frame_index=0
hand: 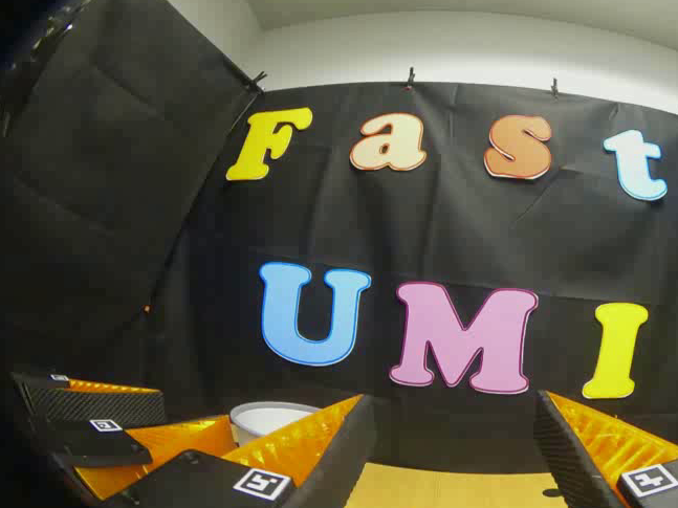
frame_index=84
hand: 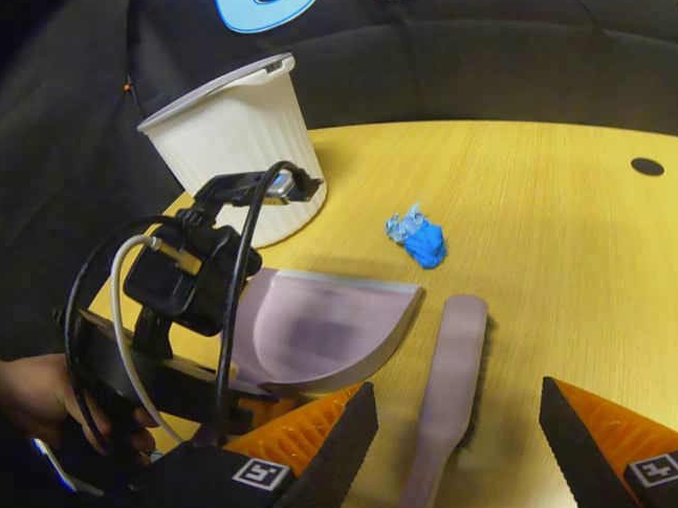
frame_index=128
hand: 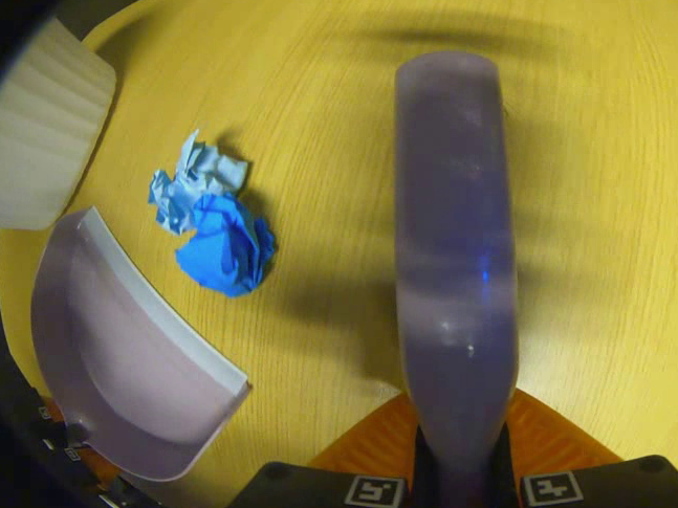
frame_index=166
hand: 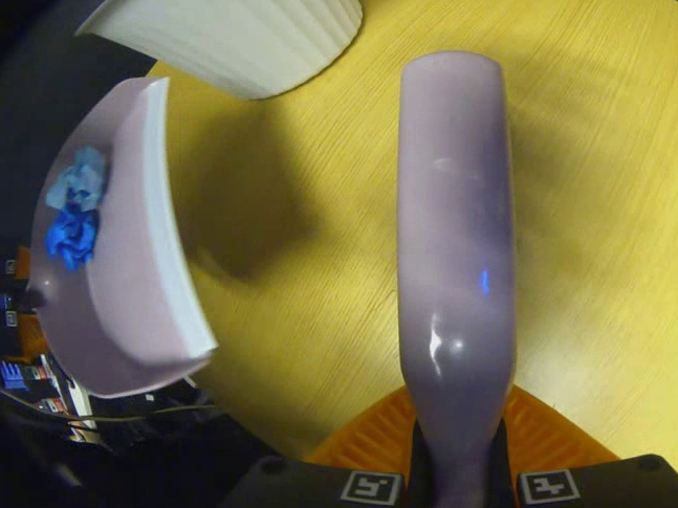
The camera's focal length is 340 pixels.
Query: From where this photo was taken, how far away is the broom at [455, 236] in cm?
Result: 8.0 centimetres from the camera.
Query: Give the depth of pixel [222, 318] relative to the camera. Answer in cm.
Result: 19.5 centimetres or so.
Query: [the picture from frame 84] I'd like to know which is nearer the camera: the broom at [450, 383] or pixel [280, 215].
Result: The broom at [450, 383] is in front.
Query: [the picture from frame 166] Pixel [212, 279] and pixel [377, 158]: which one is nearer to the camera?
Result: Going with pixel [377, 158].
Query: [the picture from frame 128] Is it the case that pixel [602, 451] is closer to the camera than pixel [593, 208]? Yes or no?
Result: yes
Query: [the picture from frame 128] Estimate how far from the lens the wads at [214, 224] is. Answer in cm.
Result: About 15.5 centimetres from the camera.
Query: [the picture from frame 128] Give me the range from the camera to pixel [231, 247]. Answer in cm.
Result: The camera is 15.0 centimetres from pixel [231, 247].
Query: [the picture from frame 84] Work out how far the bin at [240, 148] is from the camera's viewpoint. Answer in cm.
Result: 35.7 centimetres or so.
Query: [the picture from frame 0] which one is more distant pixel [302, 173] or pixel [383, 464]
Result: Pixel [302, 173] lies farther out.
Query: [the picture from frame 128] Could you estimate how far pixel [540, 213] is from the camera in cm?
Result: 12.8 centimetres, roughly.
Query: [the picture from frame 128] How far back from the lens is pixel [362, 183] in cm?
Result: Estimated at 15.7 centimetres.
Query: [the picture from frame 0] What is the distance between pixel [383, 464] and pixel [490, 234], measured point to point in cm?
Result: About 79.3 centimetres apart.
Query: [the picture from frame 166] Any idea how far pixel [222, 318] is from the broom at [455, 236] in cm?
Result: Roughly 16.2 centimetres.
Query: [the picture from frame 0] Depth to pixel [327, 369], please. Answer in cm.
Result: Roughly 86.6 centimetres.
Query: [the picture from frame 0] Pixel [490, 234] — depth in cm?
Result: It's roughly 83.9 centimetres from the lens.
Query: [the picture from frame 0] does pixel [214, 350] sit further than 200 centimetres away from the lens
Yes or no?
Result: no
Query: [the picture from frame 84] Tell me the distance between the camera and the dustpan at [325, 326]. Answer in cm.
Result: Around 31.5 centimetres.
